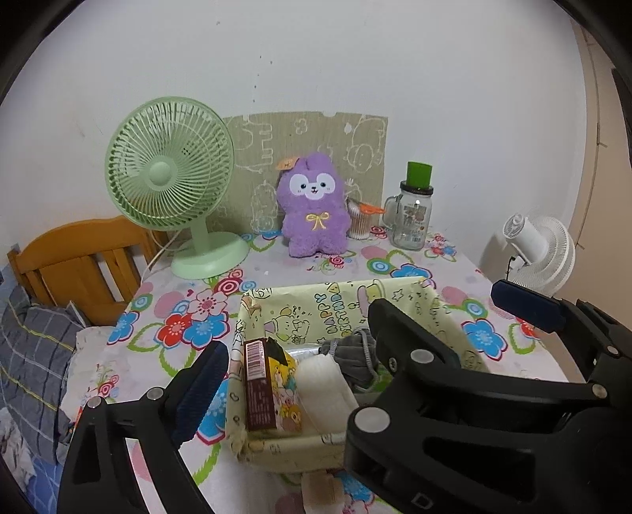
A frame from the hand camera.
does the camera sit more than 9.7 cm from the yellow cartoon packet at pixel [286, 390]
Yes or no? yes
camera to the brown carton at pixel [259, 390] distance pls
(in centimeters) around 14.9 cm
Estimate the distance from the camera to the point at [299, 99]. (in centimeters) around 42.0 cm
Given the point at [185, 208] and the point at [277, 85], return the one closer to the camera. the point at [185, 208]
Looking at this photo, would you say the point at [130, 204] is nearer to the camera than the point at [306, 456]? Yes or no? no
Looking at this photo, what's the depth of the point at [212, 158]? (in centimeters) around 29.3 cm
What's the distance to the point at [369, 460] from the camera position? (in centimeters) around 4.5 cm
